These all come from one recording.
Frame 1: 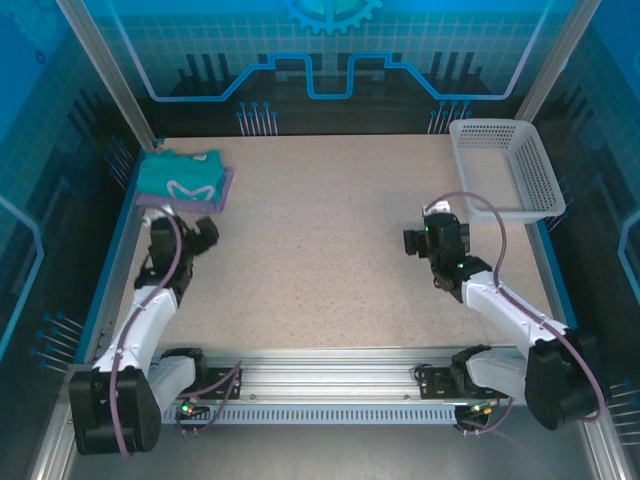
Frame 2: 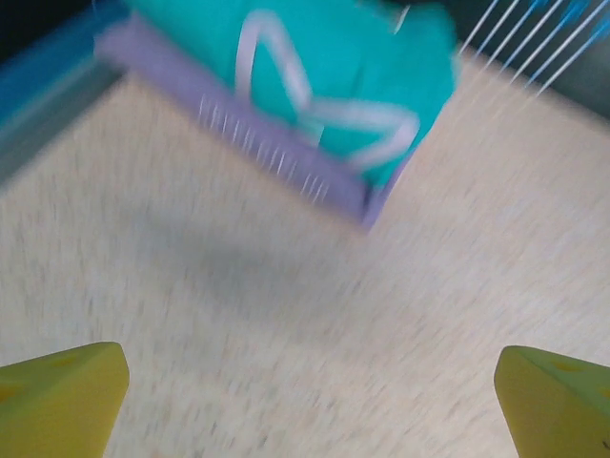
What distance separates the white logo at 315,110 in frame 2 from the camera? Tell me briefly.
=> Roughly 25.4 centimetres.
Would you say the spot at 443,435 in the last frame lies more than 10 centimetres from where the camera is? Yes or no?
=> yes
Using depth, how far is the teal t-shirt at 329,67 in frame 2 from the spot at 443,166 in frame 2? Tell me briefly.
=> roughly 16.2 centimetres
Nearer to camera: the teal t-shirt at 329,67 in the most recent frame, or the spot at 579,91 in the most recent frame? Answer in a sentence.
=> The teal t-shirt at 329,67 in the most recent frame is the nearer one.
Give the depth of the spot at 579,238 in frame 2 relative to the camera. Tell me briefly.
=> About 35.3 centimetres.
